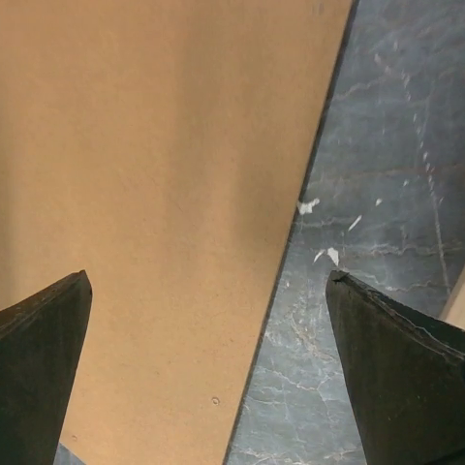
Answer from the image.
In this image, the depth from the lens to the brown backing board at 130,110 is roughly 23 cm.
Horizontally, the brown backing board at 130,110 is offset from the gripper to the left.
